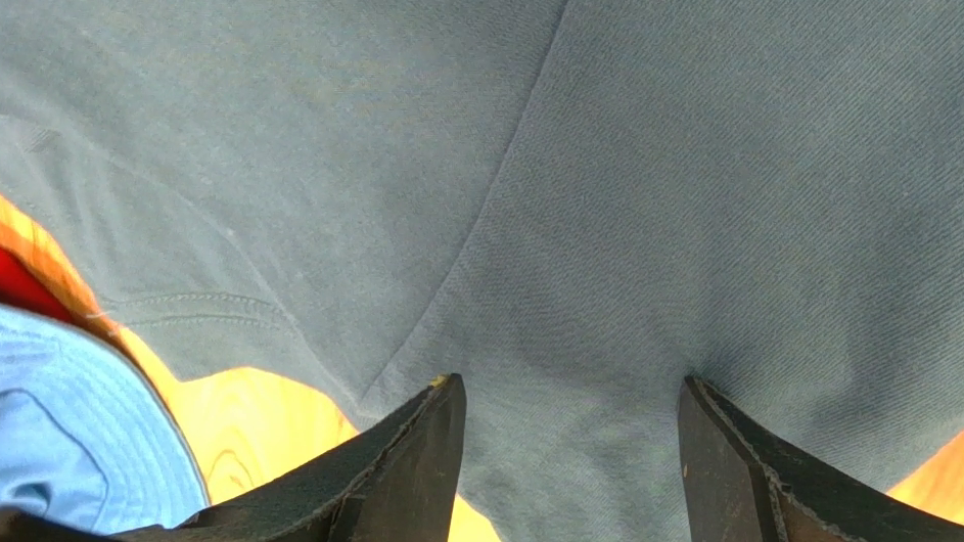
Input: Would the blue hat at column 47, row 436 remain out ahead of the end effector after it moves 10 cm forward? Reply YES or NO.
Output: NO
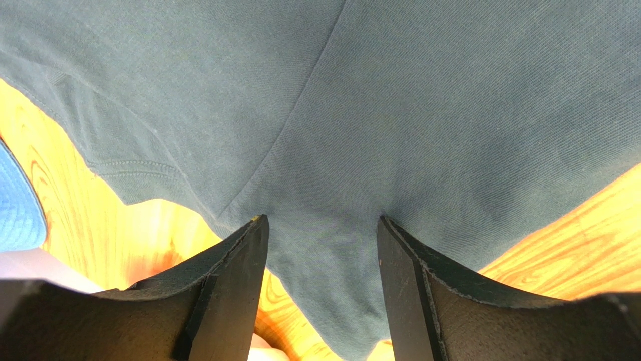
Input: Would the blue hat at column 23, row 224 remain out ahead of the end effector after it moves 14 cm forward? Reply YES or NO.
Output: NO
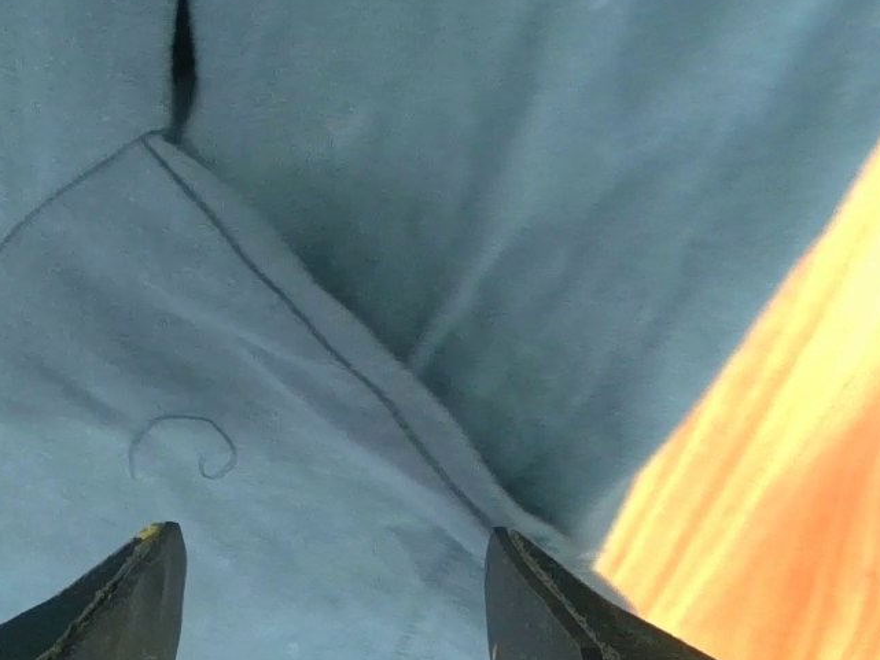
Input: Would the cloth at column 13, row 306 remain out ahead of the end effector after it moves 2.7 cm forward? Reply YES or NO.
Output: YES
